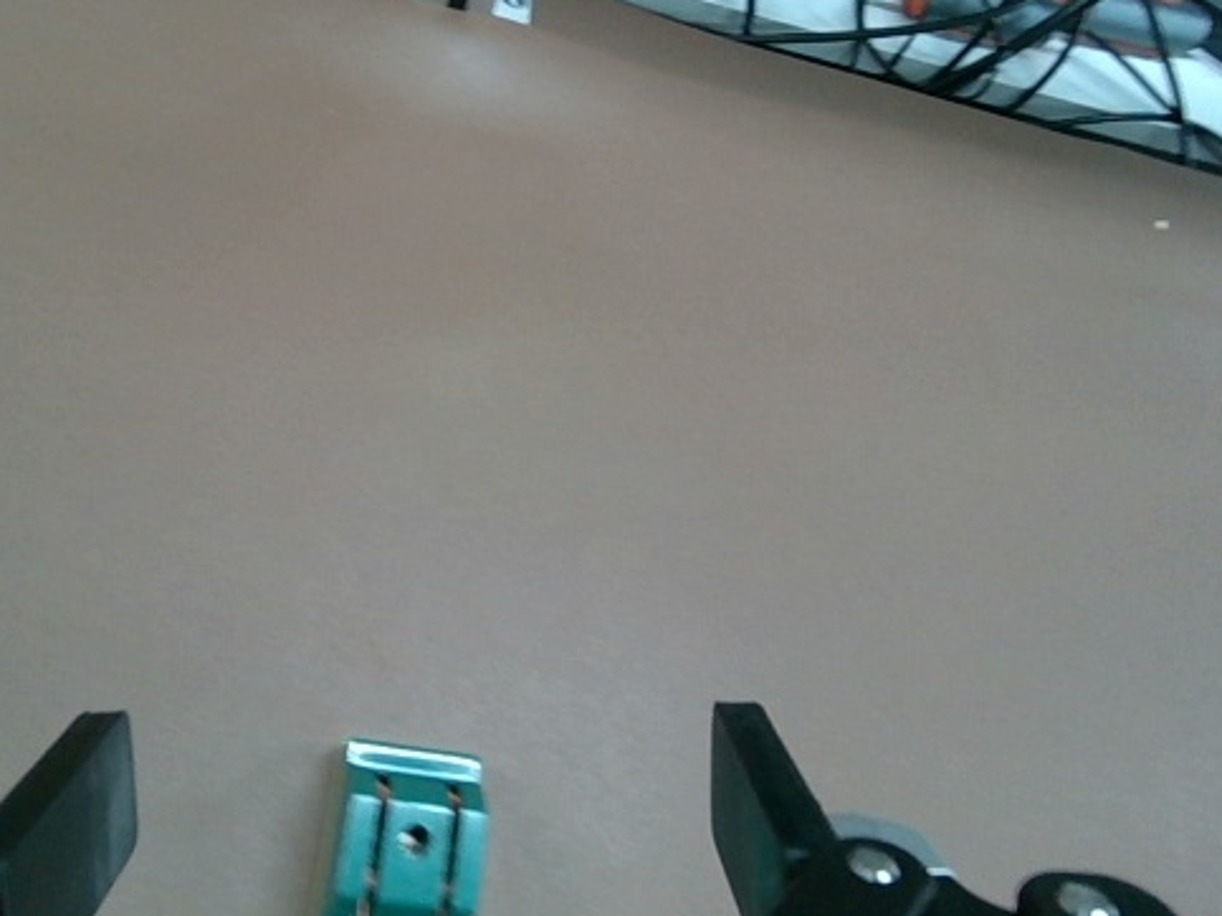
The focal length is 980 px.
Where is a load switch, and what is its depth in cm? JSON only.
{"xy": [411, 881], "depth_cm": 27.2}
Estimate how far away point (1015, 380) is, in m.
0.476
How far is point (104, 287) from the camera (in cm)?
38.4
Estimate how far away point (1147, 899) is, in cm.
9.6
